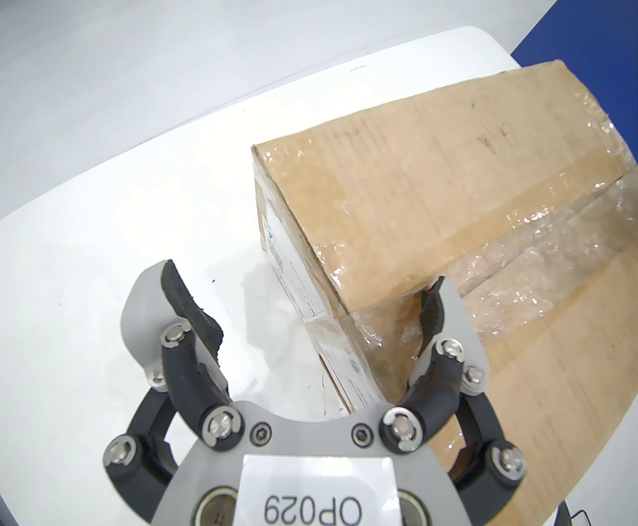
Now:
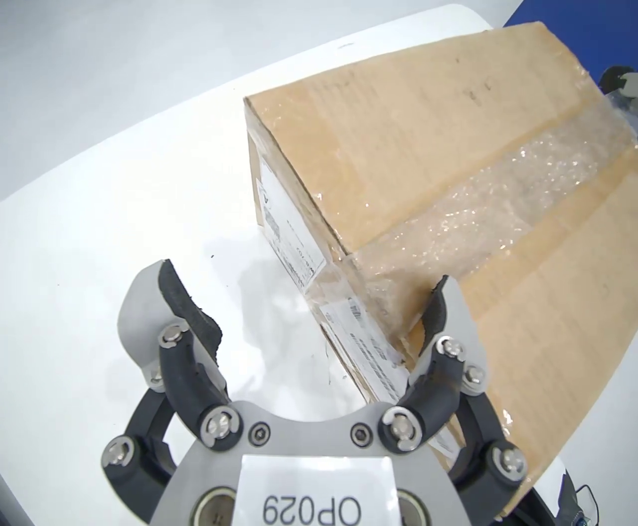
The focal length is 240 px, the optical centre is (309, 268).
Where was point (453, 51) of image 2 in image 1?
[469, 94]
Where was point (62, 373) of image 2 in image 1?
[61, 391]
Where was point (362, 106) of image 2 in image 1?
[372, 155]
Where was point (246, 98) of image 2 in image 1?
[254, 147]
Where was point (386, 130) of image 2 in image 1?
[395, 181]
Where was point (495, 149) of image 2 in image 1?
[508, 200]
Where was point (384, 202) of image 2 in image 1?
[389, 258]
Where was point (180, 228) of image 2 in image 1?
[186, 251]
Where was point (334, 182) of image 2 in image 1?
[339, 236]
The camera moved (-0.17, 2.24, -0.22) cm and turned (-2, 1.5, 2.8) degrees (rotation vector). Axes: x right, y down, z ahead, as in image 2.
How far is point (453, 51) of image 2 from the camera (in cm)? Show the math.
Match in image 1: (469, 94)
Lens distortion: too large to triangulate
Depth ≈ 15.3 cm
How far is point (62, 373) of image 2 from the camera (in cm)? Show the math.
Match in image 1: (61, 391)
Lens distortion: too large to triangulate
Depth ≈ 21.0 cm
